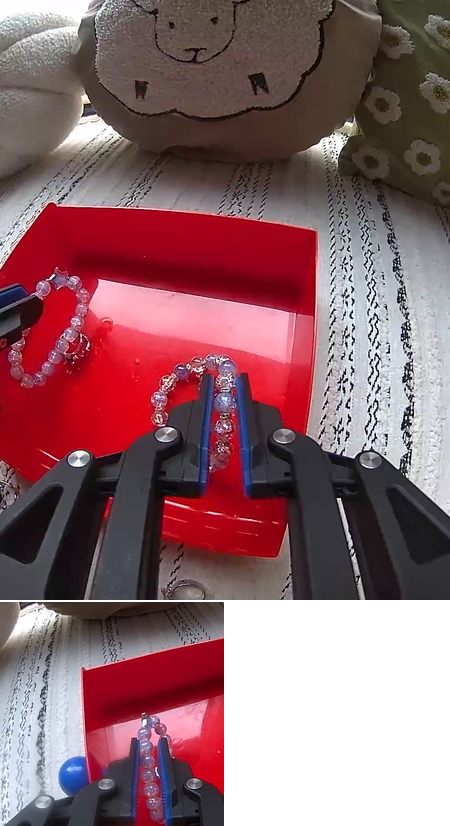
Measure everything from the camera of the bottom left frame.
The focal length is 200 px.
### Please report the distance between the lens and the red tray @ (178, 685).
Around 20.2 centimetres

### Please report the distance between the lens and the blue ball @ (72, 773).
Around 14.0 centimetres

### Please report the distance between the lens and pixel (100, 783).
Around 8.2 centimetres

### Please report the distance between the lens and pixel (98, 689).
Around 19.3 centimetres

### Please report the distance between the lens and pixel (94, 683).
Around 18.7 centimetres

